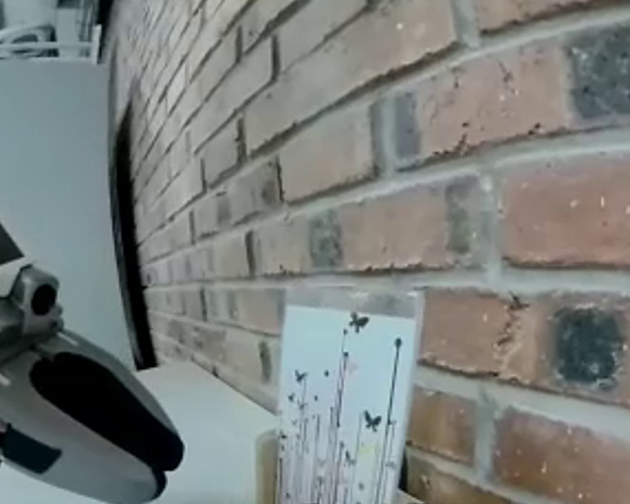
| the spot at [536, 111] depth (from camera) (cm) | 13.4 |
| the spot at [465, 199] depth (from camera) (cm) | 16.4 |
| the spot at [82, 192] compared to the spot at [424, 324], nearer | spot at [424, 324] |
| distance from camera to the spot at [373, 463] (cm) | 11.2 |
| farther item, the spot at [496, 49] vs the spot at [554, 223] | spot at [496, 49] |
